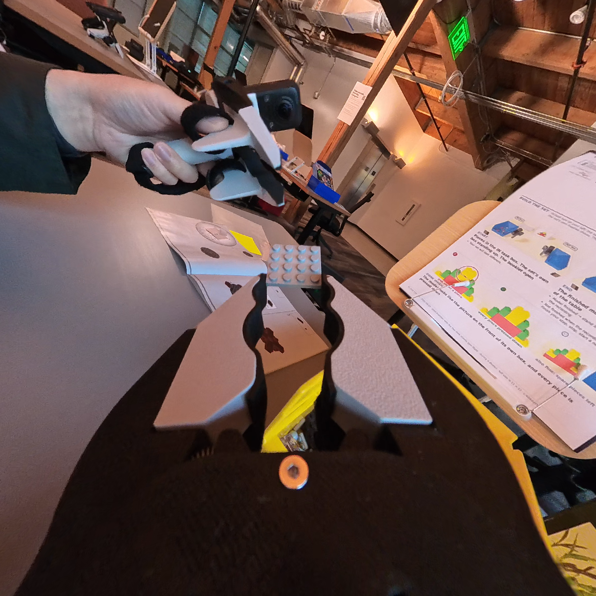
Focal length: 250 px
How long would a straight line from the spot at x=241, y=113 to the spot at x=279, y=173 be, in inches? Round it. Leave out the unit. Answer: 106
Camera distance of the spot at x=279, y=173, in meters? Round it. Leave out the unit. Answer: 2.62
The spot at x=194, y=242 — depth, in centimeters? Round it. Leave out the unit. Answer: 46
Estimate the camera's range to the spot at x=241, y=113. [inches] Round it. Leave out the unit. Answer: 8
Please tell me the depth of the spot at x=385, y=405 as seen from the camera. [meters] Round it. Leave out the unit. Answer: 0.07
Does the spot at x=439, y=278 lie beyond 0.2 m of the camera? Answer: yes
